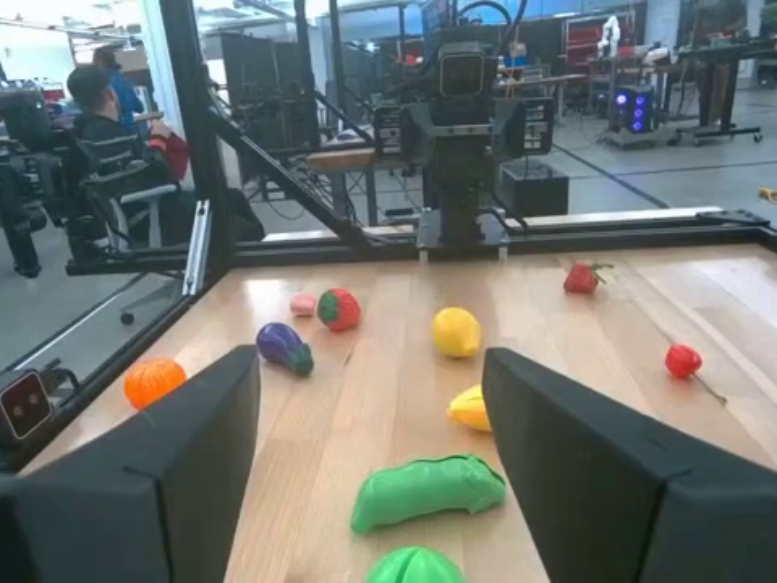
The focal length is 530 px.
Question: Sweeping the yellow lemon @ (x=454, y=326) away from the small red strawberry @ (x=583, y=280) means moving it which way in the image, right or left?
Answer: left

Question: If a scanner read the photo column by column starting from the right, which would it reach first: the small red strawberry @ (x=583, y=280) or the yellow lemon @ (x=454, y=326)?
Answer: the small red strawberry

